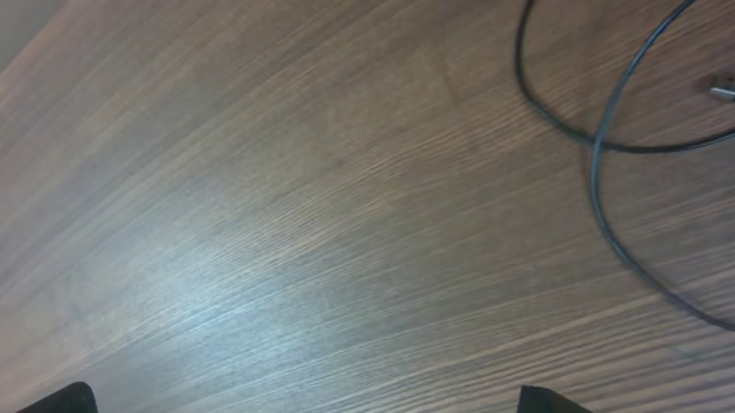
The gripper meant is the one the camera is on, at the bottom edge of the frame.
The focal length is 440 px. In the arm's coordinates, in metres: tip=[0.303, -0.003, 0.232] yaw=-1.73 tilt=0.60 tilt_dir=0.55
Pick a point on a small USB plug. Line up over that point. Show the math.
Small USB plug: pixel (731, 86)
Going straight down, the gripper lands at: (452, 298)
Offset right in the image ≈ 0.155 m
Offset up in the image ≈ 0.130 m
Image right, in the arm's axes = (cos(yaw), sin(yaw)) = (cos(-1.73), sin(-1.73)) = (-0.159, -0.987)
Image up, in the arm's axes = (-sin(yaw), cos(yaw)) = (0.987, -0.159)
Move = offset right × image right + offset up × image up = 0.155 × (-0.159, -0.987) + 0.130 × (0.987, -0.159) = (0.104, -0.174) m
New position = tip + move = (0.303, -0.003) + (0.104, -0.174) = (0.407, -0.177) m
Distance to move = √(0.104² + (-0.174)²) = 0.203 m
Lined up already (within 0.02 m)? 0.203 ≥ 0.02, so no
